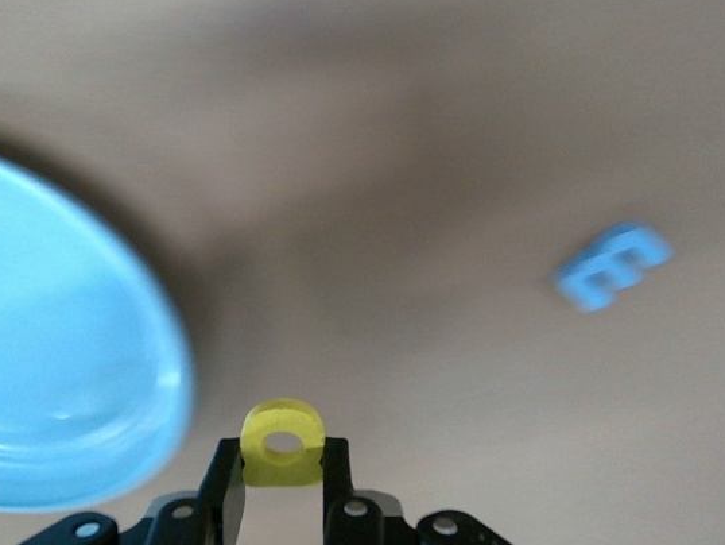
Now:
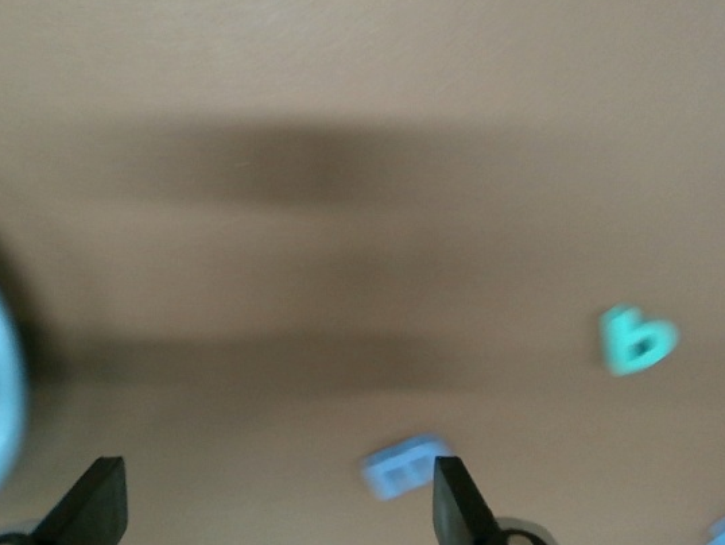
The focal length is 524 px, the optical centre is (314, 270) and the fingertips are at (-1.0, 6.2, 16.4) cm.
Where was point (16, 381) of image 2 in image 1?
[170, 322]
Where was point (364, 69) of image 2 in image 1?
out of view
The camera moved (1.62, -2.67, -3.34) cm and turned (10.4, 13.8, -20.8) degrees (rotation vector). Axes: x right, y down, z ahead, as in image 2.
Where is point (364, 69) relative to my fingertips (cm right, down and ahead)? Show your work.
Same point in image 1: out of view, so can't triangulate
Estimated depth ≈ 19.7 cm
Right of the camera = (x - centre x) · depth / focal length = (364 - 314) · 19.7 / 524 = 1.9 cm
Down from the camera = (y - centre y) · depth / focal length = (69 - 270) · 19.7 / 524 = -7.6 cm
From the fingertips = (right, down, depth) - fingertips = (1.9, -7.6, 19.7) - (-1.0, 6.2, 16.4) = (2.9, -13.8, 3.3) cm
Is that point where the fingertips would close? no
